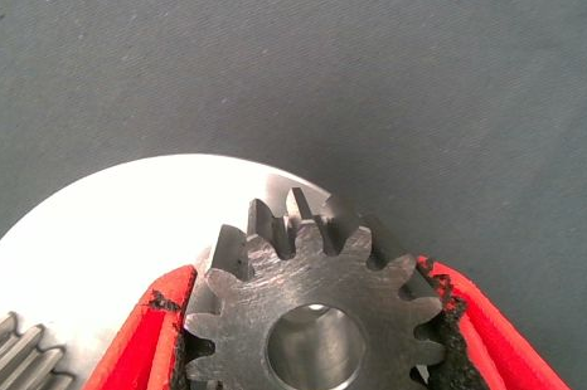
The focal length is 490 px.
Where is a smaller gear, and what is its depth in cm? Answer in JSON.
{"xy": [314, 342], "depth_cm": 8.2}
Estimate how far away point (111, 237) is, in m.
0.124
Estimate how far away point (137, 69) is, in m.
0.127
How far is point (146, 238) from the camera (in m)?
0.124
